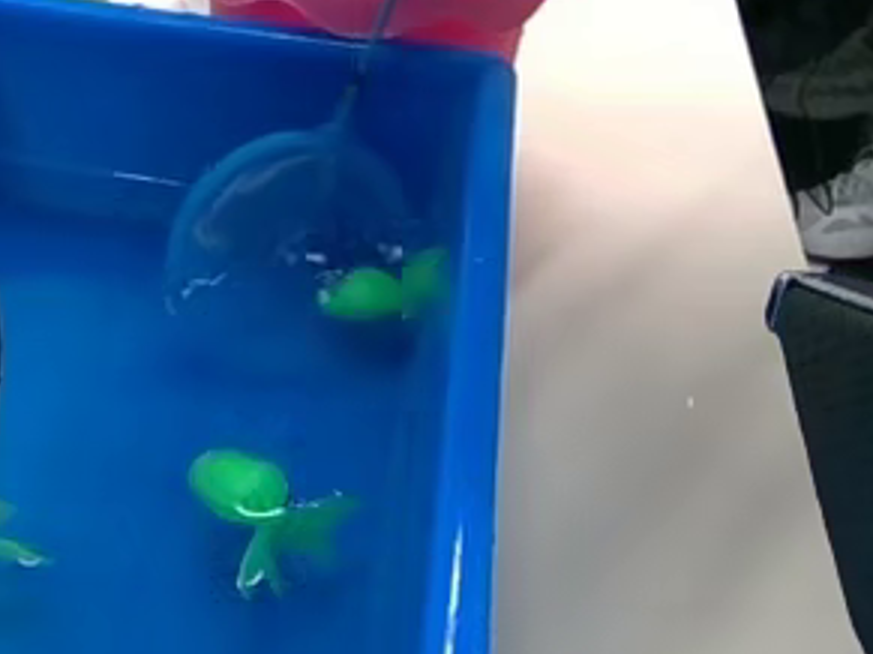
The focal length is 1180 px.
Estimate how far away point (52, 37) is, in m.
0.320
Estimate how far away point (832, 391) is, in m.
0.089
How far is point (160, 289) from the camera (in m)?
0.321
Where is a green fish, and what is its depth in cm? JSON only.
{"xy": [229, 481], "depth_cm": 25.1}
